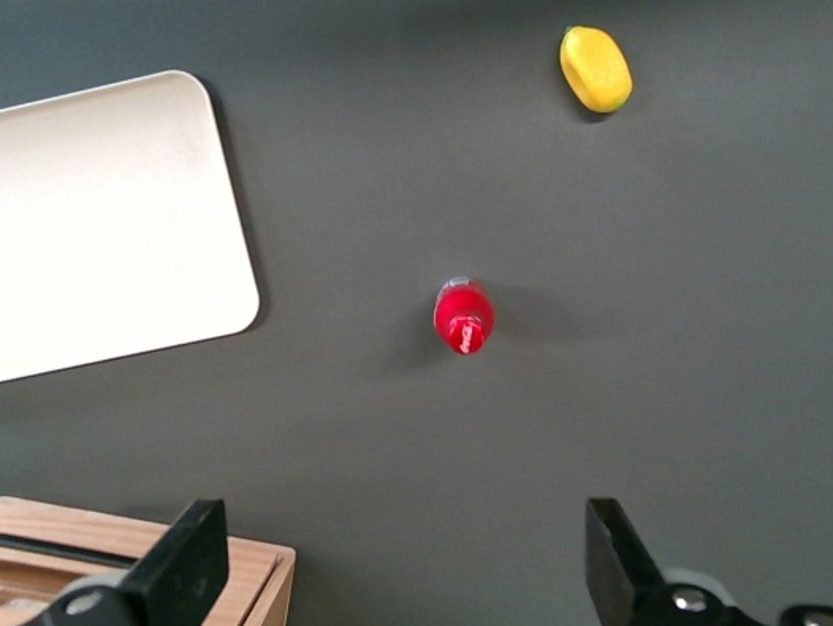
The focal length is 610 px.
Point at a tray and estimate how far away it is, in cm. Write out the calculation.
Location: (84, 236)
Edges: (42, 102), (96, 360)
Apparent span = sqrt((96 - 42)^2 + (360 - 102)^2) = 264 px
Actual span: about 26.7 cm
Distance = focal length * actual span / apparent span = 610 * 26.7 / 264 = 61.7 cm
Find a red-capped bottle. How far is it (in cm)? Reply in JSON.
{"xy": [464, 311], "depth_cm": 46.7}
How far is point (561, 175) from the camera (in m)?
0.614
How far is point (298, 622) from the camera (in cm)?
68.0
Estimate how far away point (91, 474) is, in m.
0.659
